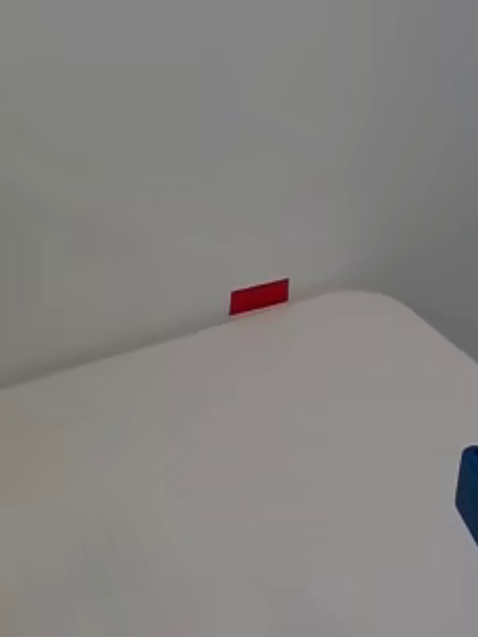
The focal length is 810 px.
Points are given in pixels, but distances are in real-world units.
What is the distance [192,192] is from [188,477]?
177mm

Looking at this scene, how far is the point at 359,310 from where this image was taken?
560 mm

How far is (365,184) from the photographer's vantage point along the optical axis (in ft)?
1.81

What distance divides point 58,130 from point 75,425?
0.17m

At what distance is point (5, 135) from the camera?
0.44 metres

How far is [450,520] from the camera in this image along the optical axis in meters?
0.40

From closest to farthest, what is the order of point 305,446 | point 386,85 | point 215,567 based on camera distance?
1. point 215,567
2. point 305,446
3. point 386,85

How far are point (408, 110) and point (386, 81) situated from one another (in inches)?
1.12

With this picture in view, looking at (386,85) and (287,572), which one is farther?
(386,85)

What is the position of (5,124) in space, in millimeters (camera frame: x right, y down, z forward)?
(-131, -109, 438)

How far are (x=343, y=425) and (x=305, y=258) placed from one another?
14.3cm

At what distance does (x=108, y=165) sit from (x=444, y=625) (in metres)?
0.30

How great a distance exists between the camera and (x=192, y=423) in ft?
1.55

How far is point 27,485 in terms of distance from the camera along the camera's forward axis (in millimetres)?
439

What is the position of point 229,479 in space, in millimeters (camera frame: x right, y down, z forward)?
(-6, 83, 432)

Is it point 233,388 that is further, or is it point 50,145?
point 233,388

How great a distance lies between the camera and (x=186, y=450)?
1.485 ft

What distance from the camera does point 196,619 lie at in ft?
1.19

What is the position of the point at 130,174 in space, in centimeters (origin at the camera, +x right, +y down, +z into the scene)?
(-6.6, -8.8, 48.3)

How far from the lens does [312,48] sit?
48.6 centimetres

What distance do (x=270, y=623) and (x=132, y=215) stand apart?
251mm

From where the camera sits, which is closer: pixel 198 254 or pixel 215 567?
pixel 215 567

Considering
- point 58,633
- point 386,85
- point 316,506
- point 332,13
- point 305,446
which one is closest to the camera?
point 58,633
